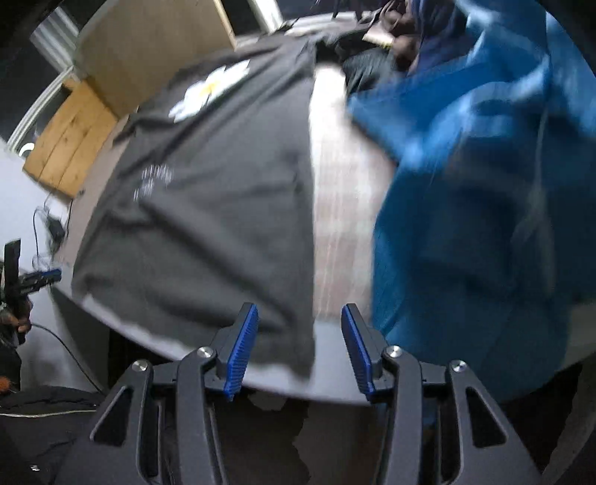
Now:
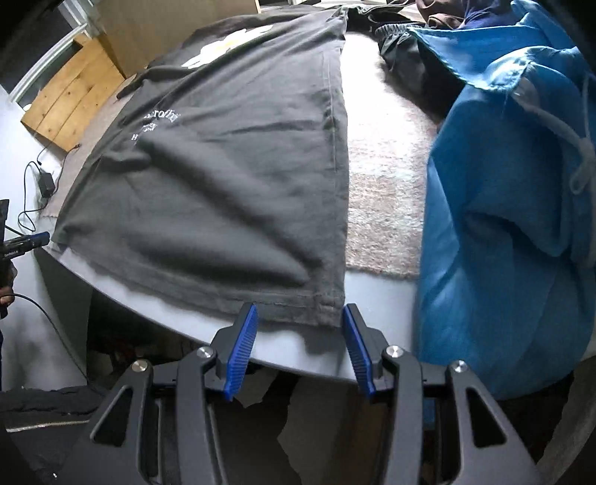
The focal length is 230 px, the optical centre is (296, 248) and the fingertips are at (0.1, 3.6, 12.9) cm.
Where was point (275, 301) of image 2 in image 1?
[264, 342]
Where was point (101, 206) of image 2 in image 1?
[114, 260]
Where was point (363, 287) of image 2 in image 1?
[330, 332]
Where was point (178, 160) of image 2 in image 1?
[177, 224]
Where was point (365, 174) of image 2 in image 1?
[327, 235]
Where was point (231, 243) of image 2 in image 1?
[225, 299]
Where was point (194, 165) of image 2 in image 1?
[190, 228]
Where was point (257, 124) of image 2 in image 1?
[239, 186]
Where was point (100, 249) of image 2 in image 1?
[119, 299]
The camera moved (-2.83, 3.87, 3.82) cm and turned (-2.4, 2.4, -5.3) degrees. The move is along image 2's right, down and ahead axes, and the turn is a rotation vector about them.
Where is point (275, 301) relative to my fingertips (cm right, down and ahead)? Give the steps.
Match in image 1: (264, 342)
Lens distortion: too large to triangulate
Estimated depth: about 14.0 cm
Right of the camera = (x - centre x) * depth / focal length = (275 - 296) * 14.0 / 230 = -1.3 cm
Down from the camera = (y - centre y) * depth / focal length = (301 - 248) * 14.0 / 230 = 3.2 cm
Offset = (right, down, depth) - fingertips = (-1.3, 3.2, 14.0) - (0.1, 3.6, 12.9) = (-1.4, -0.4, 1.1) cm
Would the fingertips close on that exact spot? maybe
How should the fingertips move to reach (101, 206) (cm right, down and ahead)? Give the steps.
Match in image 1: (114, 260)
Lens distortion: too large to triangulate
Estimated depth: about 19.3 cm
Right of the camera: about -22.9 cm
Down from the camera: about -5.0 cm
Offset = (right, down, depth) - fingertips = (-22.9, -5.0, 19.3) - (0.1, 3.6, 12.9) = (-23.0, -8.6, 6.4) cm
Would the fingertips close on that exact spot? no
